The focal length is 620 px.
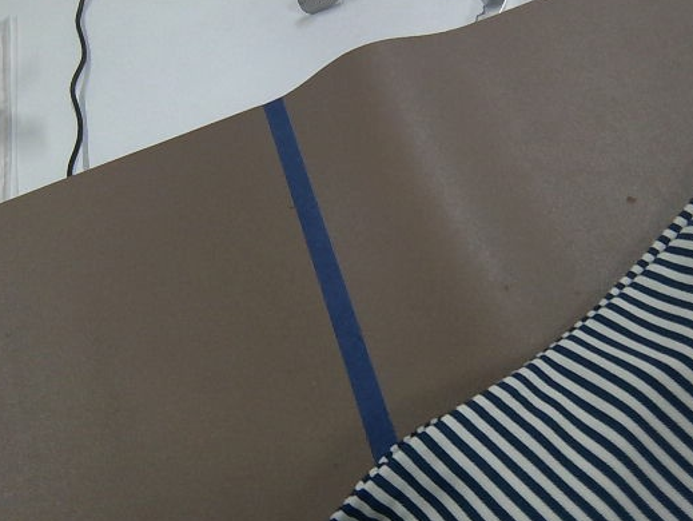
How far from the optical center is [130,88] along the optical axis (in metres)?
0.480

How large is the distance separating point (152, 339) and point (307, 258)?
0.238 ft

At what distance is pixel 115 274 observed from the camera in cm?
27.8

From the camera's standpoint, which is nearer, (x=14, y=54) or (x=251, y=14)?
(x=251, y=14)

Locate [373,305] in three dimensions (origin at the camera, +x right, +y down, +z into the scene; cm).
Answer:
(1.1, 1.8, 24.5)

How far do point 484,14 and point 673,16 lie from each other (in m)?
0.172

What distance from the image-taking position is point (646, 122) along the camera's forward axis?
0.256 meters

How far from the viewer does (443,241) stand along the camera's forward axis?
0.251m

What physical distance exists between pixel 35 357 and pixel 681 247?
261 mm

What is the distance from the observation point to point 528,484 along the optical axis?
0.627ft

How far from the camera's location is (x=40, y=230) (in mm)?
298

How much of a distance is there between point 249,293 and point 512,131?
132 mm

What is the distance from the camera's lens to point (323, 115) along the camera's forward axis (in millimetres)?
292

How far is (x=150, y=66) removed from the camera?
0.487 meters

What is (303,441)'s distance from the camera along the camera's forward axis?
227 mm

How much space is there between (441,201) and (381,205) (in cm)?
2.5

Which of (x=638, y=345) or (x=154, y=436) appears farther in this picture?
(x=154, y=436)

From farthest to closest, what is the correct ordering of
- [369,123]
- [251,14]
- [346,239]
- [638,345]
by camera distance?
[251,14] → [369,123] → [346,239] → [638,345]

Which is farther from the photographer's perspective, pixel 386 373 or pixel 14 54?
pixel 14 54

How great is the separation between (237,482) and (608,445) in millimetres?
127

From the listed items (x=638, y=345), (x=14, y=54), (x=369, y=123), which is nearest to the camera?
(x=638, y=345)

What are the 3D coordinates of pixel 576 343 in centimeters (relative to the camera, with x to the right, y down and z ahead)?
(7.9, 2.9, 21.3)

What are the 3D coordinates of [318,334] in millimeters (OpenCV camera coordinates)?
(-11, 29, 244)
